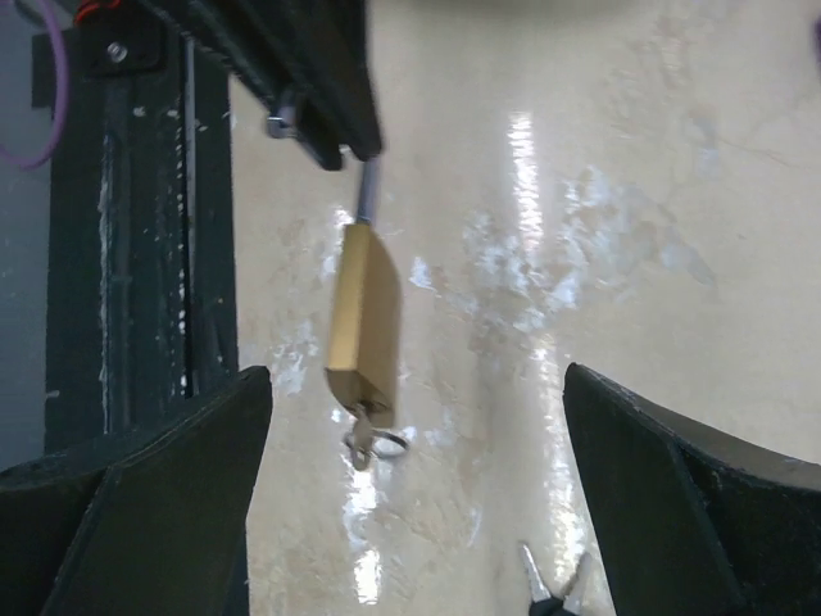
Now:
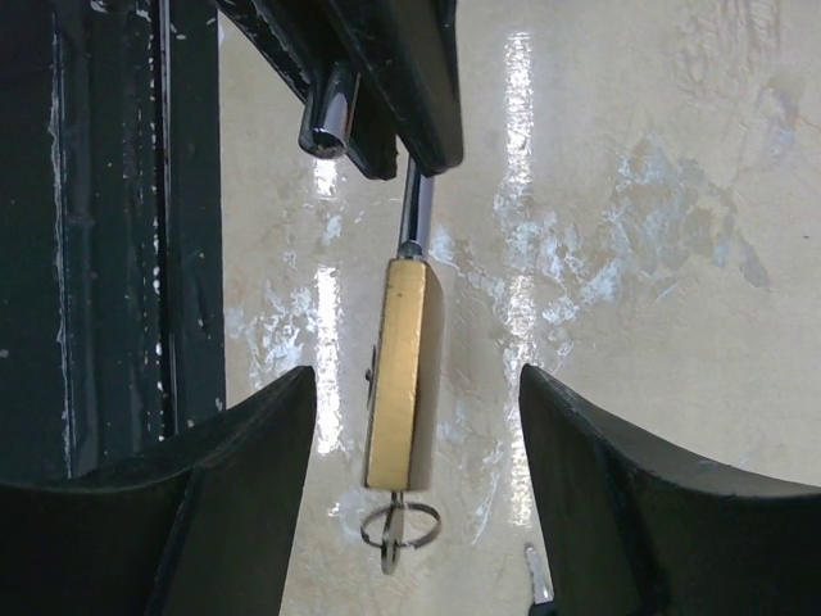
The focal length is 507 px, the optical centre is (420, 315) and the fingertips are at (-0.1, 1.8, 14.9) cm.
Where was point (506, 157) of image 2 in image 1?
[470, 195]
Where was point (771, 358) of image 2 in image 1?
[728, 347]
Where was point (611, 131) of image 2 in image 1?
[557, 165]
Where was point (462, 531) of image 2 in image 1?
[458, 534]
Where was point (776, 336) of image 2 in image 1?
[730, 327]
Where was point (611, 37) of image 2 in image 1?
[549, 91]
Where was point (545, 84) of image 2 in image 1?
[498, 133]
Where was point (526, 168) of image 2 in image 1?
[488, 202]
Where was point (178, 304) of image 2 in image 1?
[201, 343]
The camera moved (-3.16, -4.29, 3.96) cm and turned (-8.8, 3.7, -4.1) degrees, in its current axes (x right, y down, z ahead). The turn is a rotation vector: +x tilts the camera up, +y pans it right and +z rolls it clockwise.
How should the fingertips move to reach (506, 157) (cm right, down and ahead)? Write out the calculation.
Same point in image 1: (470, 195)
Lens distortion: small
With the camera's turn undone = (470, 195) rotated by (8.8, -3.7, 4.1) degrees = (450, 113)
Disparity in x = 450 - 506 = -56 px
Pixels from centre = 450 - 420 = 30 px
Depth = (focal length · move right - pixels from centre · move ahead) / disparity = (507 · (-3.16) - 30 · 3.96) / (-56) = (-1602.12 - 118.8) / (-56) = -1720.92 / (-56) = 30.7 cm
Right of the camera = (x - centre x) · depth / focal length = (506 - 420) · 30.7 / 507 = 5.2 cm
Down from the camera = (y - centre y) · depth / focal length = (157 - 315) · 30.7 / 507 = -9.6 cm
Offset = (right, down, depth) - fingertips = (5.2, -9.6, 30.7) - (-0.1, 1.8, 14.9) = (5.3, -11.4, 15.8) cm
Between the fingers? no
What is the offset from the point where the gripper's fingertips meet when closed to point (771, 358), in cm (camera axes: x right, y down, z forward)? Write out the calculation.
Same point in image 1: (728, 347)
Lens distortion: small
With the camera's turn undone = (728, 347) rotated by (8.8, -3.7, 4.1) degrees = (684, 289)
Disparity in x = 684 - 771 = -87 px
Pixels from centre = 684 - 420 = 264 px
Depth = (focal length · move right - pixels from centre · move ahead) / disparity = (507 · (-3.16) - 264 · 3.96) / (-87) = (-1602.12 - 1045.44) / (-87) = -2647.56 / (-87) = 30.4 cm
Right of the camera ≈ 21.4 cm
Down from the camera ≈ 2.6 cm
Offset = (right, down, depth) - fingertips = (21.4, 2.6, 30.4) - (-0.1, 1.8, 14.9) = (21.5, 0.8, 15.5) cm
Between the fingers? no
